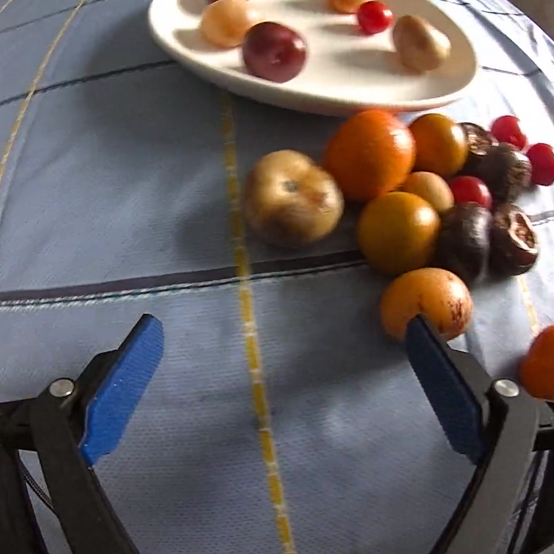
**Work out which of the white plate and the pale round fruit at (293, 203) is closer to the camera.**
pale round fruit

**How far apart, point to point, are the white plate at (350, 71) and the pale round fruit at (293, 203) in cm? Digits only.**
13.2

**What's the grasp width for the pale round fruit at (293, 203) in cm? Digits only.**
4.3

